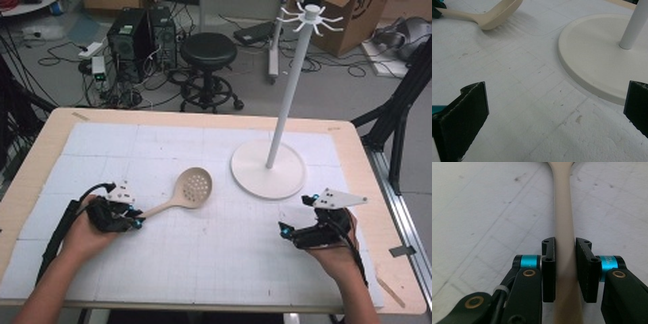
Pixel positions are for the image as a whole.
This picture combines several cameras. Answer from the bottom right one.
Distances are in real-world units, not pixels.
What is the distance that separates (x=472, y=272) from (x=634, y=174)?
16.6cm

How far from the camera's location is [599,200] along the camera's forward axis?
4.93 inches

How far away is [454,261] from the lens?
118 millimetres

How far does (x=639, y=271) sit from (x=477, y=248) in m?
0.124

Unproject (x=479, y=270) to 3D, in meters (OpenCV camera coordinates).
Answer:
(-0.045, 0.021, 0.113)

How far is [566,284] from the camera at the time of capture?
3.14 inches

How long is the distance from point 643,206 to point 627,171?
4.1 cm

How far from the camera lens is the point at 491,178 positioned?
14.7 cm

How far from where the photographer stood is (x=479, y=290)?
10.7 cm

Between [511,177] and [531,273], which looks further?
[511,177]

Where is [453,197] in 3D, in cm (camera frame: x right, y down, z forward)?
(-8.1, -4.2, 14.2)

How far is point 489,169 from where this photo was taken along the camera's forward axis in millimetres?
151

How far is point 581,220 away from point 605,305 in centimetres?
7.2

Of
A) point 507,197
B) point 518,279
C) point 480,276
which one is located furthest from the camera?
point 507,197

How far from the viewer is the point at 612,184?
0.130 metres

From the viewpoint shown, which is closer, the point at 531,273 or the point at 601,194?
the point at 531,273

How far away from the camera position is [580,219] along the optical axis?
0.394ft

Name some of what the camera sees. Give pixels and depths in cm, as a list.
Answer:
- handle [565, 250]: 8.7 cm
